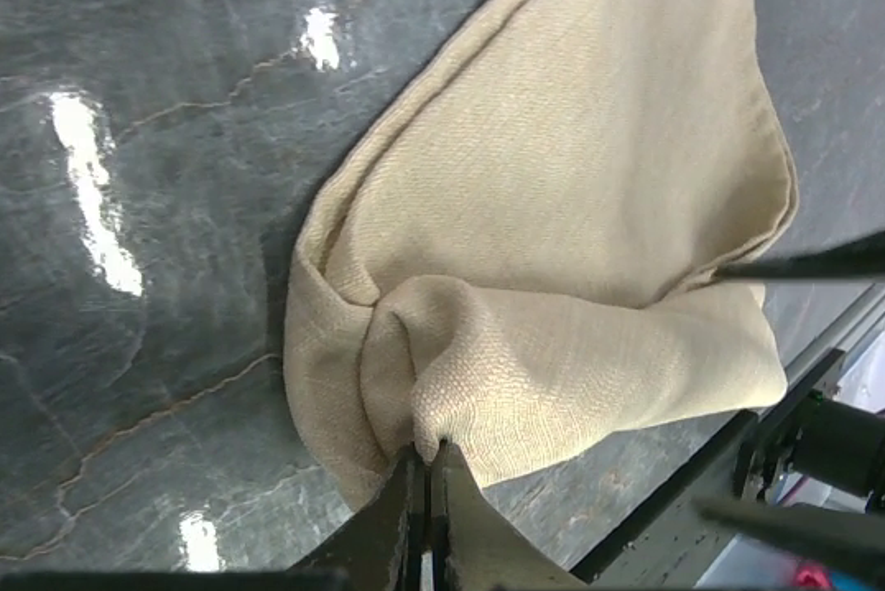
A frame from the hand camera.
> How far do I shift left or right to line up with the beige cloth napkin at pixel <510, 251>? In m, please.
Right 0.022m
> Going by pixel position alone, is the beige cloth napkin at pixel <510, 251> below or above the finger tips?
Above
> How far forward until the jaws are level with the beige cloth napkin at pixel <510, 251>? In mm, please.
About 62mm
